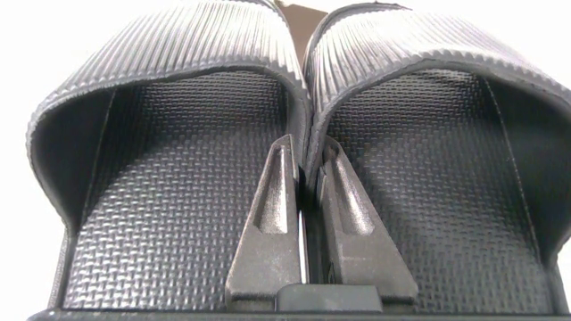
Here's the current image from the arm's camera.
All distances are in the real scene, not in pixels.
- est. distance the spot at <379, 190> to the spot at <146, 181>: 11 centimetres.
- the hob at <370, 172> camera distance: No hob in this image.
